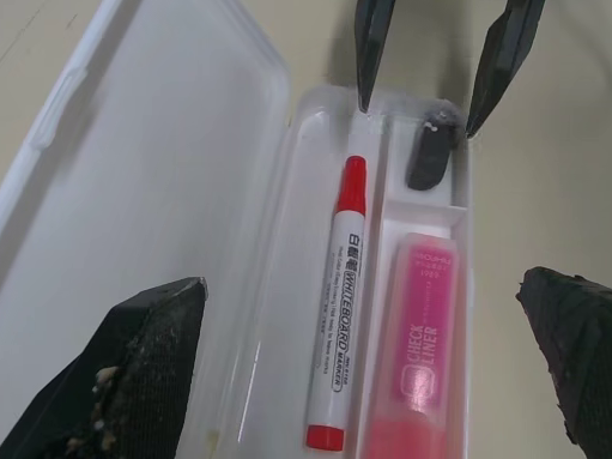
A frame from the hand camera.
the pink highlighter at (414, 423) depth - 16.2 cm
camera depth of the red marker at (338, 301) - 18.5 cm
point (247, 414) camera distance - 17.3 cm
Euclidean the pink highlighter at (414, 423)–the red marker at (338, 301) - 5.3 cm
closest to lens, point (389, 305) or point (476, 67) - Point (389, 305)
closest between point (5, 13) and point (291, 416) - Point (291, 416)
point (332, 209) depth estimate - 21.4 cm
